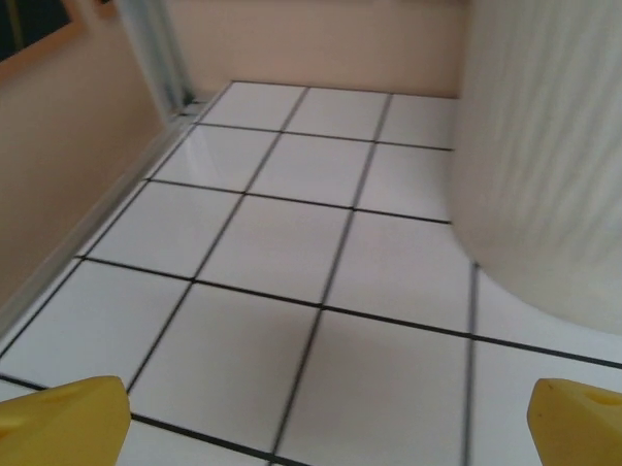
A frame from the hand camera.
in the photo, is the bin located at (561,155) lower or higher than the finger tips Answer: The bin located at (561,155) is higher in the photo.
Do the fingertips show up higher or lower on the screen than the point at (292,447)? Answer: In the photo, the fingertips appear higher than the point at (292,447).
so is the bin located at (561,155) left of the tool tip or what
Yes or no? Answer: No
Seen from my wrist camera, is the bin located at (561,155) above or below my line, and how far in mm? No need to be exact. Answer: A correction of 26 millimetres up.
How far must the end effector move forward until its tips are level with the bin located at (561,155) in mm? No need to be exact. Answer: About 128 millimetres.
